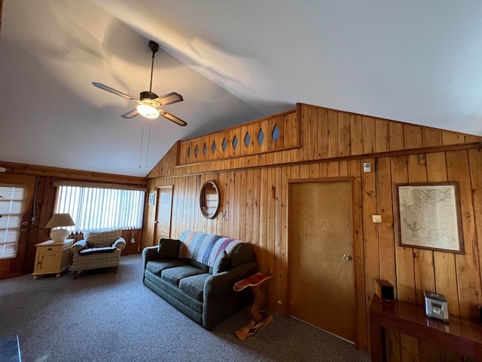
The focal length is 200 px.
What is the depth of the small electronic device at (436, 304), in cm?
175.7
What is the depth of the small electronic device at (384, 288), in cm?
204.3
